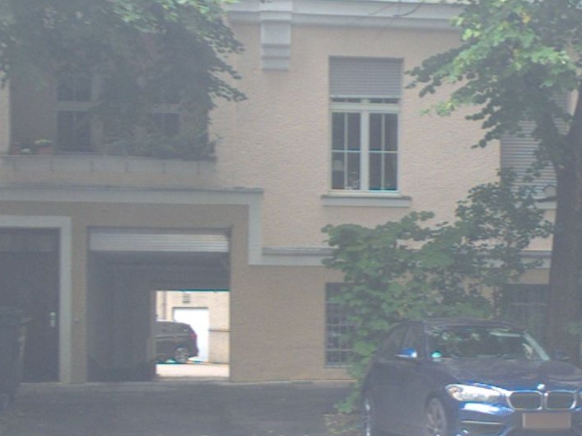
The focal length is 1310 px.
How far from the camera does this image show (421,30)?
23577 mm

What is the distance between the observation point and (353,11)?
23.5 metres

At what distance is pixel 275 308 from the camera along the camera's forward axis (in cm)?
2308

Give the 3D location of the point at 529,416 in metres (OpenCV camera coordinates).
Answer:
(2.26, 1.80, 12.26)

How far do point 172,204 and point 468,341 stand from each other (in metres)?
8.69

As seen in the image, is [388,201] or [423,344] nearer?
[423,344]

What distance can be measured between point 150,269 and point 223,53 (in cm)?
956

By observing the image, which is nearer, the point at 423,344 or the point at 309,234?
the point at 423,344

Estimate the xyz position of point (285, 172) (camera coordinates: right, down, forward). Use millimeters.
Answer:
(-86, -765, 23347)

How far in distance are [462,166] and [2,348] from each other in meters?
9.20

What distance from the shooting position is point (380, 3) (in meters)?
23.5

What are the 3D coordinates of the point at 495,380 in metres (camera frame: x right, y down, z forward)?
(1.96, 1.49, 12.45)

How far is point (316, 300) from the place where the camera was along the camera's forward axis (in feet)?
76.0

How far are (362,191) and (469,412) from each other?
38.0ft

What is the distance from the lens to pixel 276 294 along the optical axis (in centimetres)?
2312

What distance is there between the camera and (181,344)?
51187mm

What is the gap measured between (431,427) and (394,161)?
1146 centimetres

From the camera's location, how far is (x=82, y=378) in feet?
74.7

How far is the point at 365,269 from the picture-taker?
16.8 meters

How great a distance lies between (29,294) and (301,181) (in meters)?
5.12
